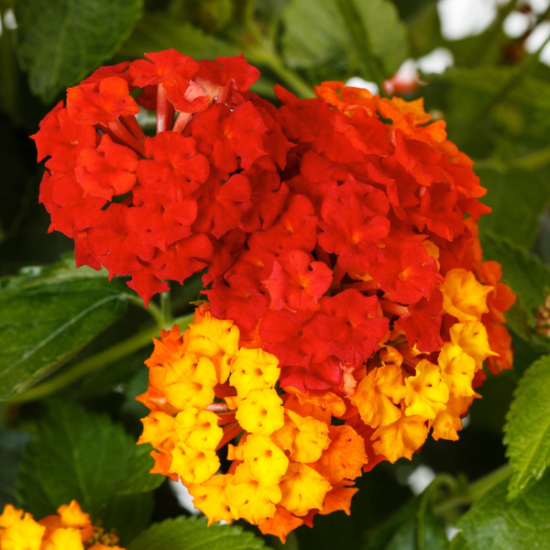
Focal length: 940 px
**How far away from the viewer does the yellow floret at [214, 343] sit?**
9.9 cm

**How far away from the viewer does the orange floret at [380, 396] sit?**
9.8 cm

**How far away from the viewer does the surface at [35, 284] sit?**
11.9 cm

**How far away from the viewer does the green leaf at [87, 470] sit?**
13.8 cm

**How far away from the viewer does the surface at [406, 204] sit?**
10.2 cm

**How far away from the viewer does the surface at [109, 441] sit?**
13.9 cm

